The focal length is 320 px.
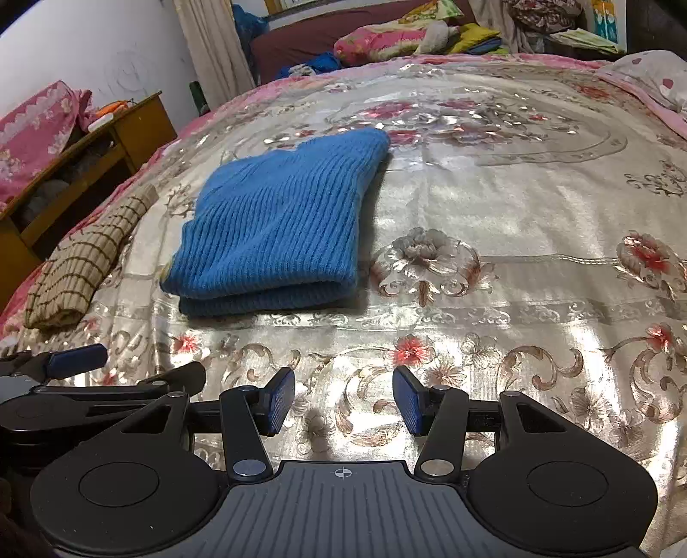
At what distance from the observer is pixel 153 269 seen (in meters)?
0.33

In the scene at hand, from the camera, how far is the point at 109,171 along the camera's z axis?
1.06 m

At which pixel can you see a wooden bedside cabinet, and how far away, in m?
[107,145], 1.018 m

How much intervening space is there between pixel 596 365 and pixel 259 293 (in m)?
0.24

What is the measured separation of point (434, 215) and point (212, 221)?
0.646ft

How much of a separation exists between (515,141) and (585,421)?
1.170 feet

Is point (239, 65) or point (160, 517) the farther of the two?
point (239, 65)

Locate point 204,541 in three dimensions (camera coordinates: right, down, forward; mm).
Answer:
(-23, 39, 36)

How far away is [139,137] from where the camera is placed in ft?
3.82

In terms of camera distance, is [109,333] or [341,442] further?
[109,333]

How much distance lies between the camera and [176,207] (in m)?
0.42

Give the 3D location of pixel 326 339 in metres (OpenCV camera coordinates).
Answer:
(-0.013, 0.029, 0.214)

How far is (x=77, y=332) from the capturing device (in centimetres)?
28.6

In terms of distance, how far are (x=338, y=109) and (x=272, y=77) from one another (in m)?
1.90

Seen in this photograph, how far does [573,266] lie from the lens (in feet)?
0.65

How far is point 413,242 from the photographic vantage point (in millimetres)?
253

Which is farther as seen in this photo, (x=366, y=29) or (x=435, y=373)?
(x=366, y=29)

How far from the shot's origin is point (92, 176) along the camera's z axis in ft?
3.13
